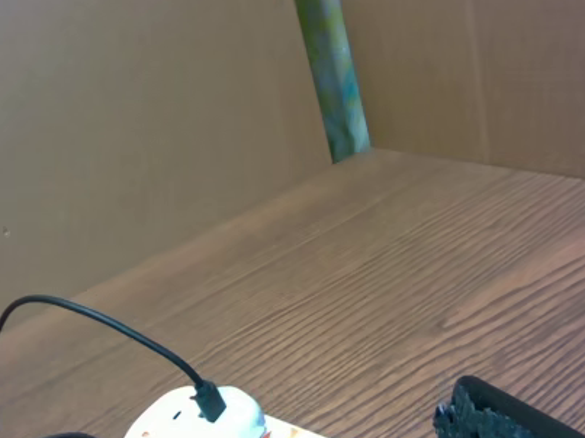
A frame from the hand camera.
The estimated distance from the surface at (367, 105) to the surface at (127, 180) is 38.8 centimeters.
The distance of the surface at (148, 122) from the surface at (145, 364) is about 31.8 centimeters.
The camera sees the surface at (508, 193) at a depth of 54.3 centimeters.
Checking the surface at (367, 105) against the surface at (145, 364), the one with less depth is the surface at (145, 364).
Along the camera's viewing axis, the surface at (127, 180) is 59.6 centimeters out.
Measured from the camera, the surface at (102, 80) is 55.4 centimeters away.
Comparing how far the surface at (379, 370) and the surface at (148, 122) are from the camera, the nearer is the surface at (379, 370).
